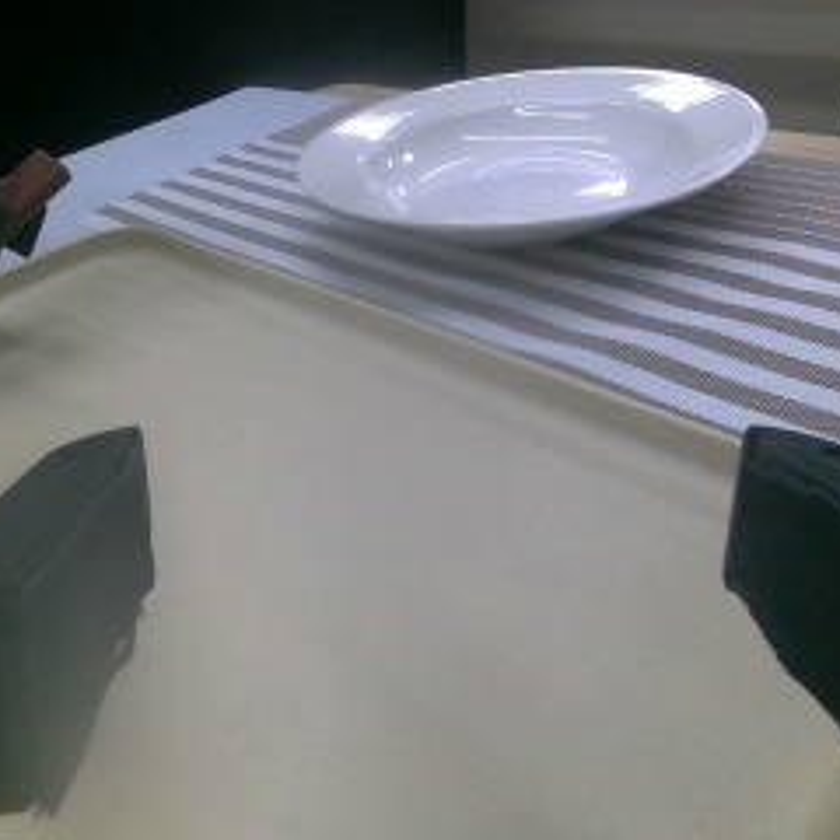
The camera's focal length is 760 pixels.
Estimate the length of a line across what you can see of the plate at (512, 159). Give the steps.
Physical span ≈ 19.7 cm
Edges: (303, 185), (765, 128)
Span in pixels = sqrt((765 - 303)^2 + (185 - 128)^2) = 466 px
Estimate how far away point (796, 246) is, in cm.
30.5
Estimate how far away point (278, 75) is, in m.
0.986
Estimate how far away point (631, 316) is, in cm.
27.9
